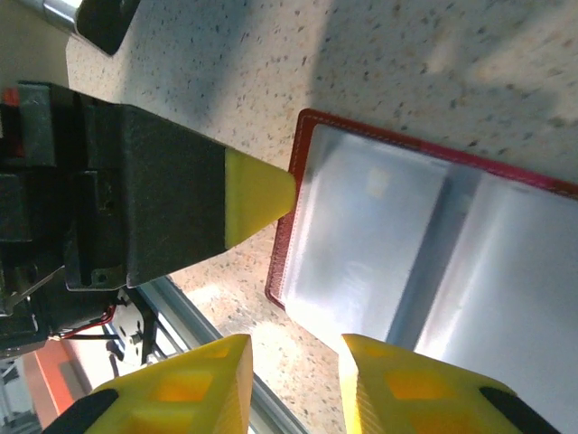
I'd like to know how much farther the point at (287, 295) is than the point at (462, 261) from where the camera is. Tell me briefly. Answer: Around 7.1 cm deeper.
What's the difference between how far the point at (348, 280) is and how far the point at (41, 136) is from the camera? Tell me briefly. Answer: Roughly 5.4 cm farther from the camera.
How much further from the camera does the point at (82, 317) appear to be than the point at (60, 17)? Tell me briefly. Answer: 24.0 cm, approximately.
Estimate the distance that separates the point at (462, 261) and the point at (82, 317). Tell me briefly. Answer: Straight line: 36.4 cm.
How far does the point at (544, 102) lie from the point of view of this shot? Tell me briefly. Answer: Around 10.4 cm.
What's the as-the-crow-flies distance from the point at (348, 280) to the point at (287, 295)? Tell me briefly. Answer: 4.7 cm or so.
Based on this photo, what's the distance between the point at (41, 136) and the point at (60, 17)? Answer in a sentence. Answer: They're about 4.3 cm apart.
